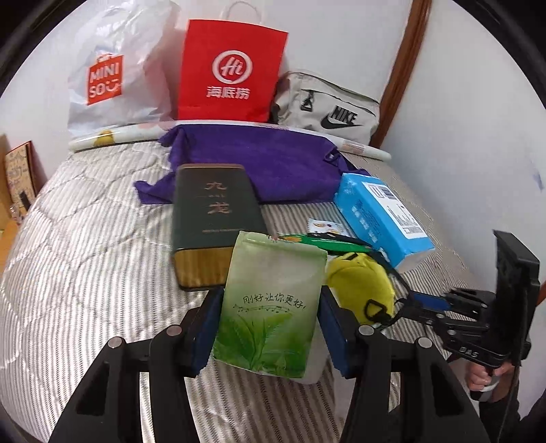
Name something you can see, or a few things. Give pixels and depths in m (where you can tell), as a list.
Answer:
- white Miniso bag (109, 75)
- striped bed (85, 272)
- red paper bag (228, 75): 0.357 m
- purple towel (259, 163): 0.351 m
- green tissue pack (269, 303): 0.101 m
- dark green tin box (214, 218): 0.160 m

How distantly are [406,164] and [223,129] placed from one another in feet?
2.16

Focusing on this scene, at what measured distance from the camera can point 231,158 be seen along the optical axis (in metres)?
0.34

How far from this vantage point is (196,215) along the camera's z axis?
6.20 inches

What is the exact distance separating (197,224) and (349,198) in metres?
0.23

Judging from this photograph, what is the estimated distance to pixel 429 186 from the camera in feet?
1.82

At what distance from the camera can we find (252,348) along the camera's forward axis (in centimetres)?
9.5

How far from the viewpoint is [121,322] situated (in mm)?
139

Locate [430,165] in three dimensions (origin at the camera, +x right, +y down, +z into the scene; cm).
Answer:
(55.4, -24.5, 53.4)

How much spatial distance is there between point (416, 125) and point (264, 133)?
1.941 feet

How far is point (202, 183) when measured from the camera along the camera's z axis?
0.616ft

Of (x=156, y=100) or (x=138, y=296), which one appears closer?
(x=138, y=296)

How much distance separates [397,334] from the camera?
193 mm

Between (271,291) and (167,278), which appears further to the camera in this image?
(167,278)

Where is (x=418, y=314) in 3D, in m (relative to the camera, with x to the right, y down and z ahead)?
(0.154, 0.080, 0.165)

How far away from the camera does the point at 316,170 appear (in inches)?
15.11

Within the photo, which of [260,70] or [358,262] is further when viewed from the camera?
[260,70]

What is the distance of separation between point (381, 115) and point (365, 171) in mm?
515
